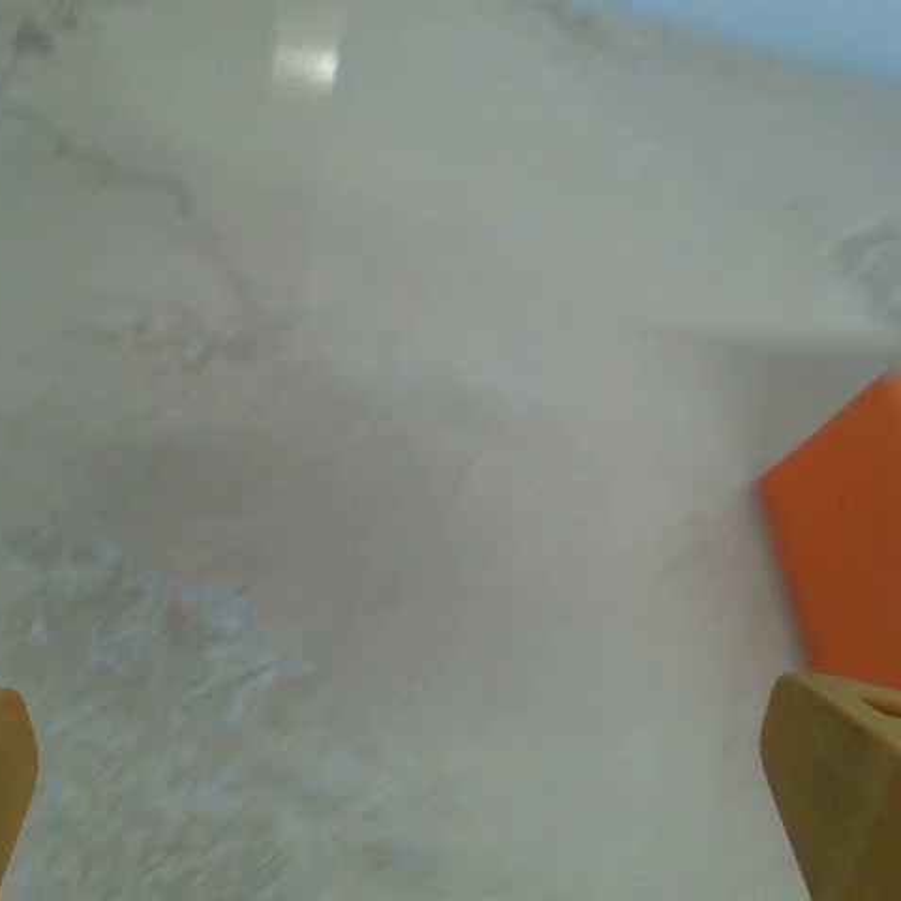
How much does the wrist need to advance for the fingertips to be even with the orange paper located at (890, 534) in mm? Answer: 103 mm
Is the orange paper located at (890, 534) positioned to the left or right of the gripper in this frame? Answer: Right
